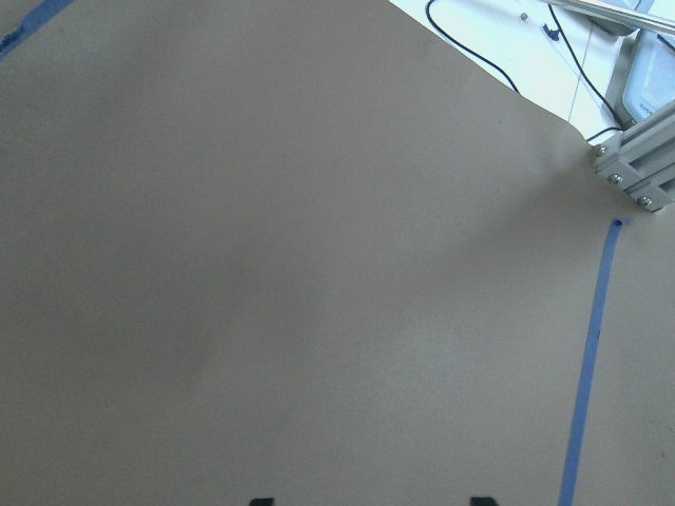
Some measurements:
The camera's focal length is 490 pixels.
(1) Say how far the spot at pixel (79, 342) is from the spot at pixel (87, 78). In cm, please.
Solution: That's roughly 14.8 cm.
(2) Can you see whether the spot at pixel (87, 78) or the spot at pixel (79, 342) is farther from the camera?
Solution: It would be the spot at pixel (87, 78).
(3) How far from the camera would you say the spot at pixel (546, 376) is? In cm, please.
Solution: I'd say 31.6 cm.
(4) Farther one, the spot at pixel (497, 370) or the spot at pixel (659, 332)?
Solution: That would be the spot at pixel (659, 332).
(5) In this picture, how far from the camera is the spot at pixel (438, 16)? In cm, please.
Solution: The depth is 57.9 cm.
(6) How far does the camera sit from the spot at pixel (239, 464)? In cm, please.
Solution: It's 22.9 cm away.
